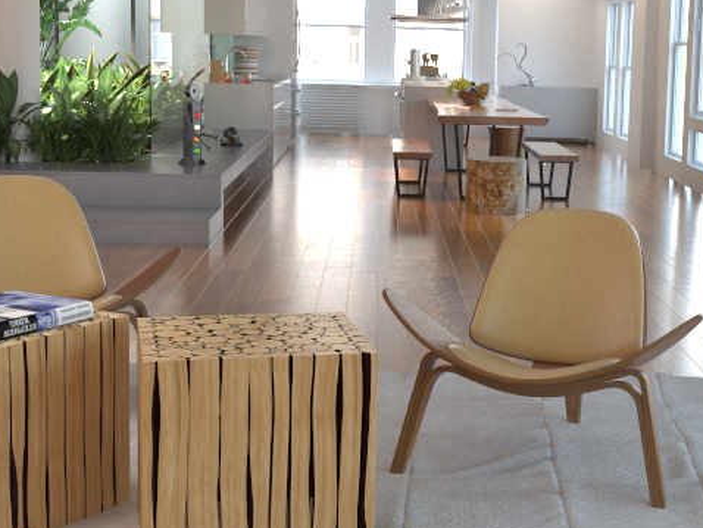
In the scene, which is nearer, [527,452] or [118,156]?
[527,452]

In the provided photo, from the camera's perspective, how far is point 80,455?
3.47m

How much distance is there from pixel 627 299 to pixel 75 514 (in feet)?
5.63

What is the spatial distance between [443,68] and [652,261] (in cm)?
1055

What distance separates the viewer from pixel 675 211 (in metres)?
10.1

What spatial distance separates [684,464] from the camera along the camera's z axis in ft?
12.7

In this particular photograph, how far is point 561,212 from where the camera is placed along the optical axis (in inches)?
166

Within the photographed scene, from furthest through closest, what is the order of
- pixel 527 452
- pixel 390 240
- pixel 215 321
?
pixel 390 240, pixel 527 452, pixel 215 321

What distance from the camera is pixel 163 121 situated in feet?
34.7

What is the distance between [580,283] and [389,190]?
711cm

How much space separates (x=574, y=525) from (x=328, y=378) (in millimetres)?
806

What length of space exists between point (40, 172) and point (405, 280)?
289 cm

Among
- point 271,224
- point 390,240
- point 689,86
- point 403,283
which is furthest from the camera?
point 689,86

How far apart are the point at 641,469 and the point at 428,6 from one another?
11712mm

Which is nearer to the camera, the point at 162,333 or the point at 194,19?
the point at 162,333

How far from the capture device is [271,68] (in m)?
15.3

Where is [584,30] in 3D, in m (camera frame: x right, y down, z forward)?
(3.11, -3.12, 17.11)

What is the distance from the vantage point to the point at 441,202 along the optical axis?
1040 centimetres

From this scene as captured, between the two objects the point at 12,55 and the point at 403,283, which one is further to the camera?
the point at 12,55

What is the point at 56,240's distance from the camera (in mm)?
4831

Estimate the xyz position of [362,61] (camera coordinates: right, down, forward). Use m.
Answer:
(0.15, -2.79, 17.88)

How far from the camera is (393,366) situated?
202 inches

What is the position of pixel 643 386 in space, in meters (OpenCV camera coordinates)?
(0.81, 0.34, 3.58)
